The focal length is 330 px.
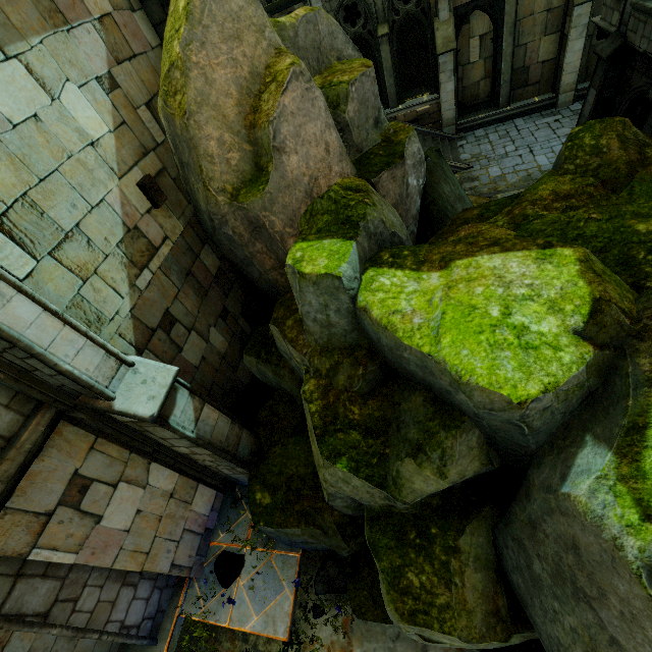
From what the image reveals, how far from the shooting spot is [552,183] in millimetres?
5258

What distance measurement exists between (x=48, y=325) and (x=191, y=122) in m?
3.54

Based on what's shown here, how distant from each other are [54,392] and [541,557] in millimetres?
5746

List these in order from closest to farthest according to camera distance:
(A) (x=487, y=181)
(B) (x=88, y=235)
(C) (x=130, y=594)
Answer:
(B) (x=88, y=235)
(C) (x=130, y=594)
(A) (x=487, y=181)

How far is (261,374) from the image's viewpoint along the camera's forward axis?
266 inches

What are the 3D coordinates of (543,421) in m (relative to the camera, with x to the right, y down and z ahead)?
(2.00, 0.88, 3.00)

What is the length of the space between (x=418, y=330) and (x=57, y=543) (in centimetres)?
525

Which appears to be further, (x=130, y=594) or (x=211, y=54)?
(x=130, y=594)

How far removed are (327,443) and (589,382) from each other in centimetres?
293

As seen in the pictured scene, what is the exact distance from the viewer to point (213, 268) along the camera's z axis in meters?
7.70

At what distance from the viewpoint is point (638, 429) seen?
105 inches

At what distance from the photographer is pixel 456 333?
124 inches

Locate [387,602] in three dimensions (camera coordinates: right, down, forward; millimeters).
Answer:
(715, 3206, 3779)

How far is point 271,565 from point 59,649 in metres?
3.45

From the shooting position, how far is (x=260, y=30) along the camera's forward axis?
530cm

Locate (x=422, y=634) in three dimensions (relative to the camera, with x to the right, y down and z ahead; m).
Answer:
(1.07, 3.43, 3.63)

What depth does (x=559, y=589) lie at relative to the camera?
2.97 metres

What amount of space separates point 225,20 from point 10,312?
16.9 feet

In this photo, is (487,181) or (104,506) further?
(487,181)

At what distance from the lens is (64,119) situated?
4.82 meters

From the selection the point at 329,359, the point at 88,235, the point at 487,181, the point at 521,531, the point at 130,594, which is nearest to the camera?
the point at 521,531

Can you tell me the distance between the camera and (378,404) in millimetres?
4426

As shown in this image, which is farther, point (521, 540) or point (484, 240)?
point (484, 240)
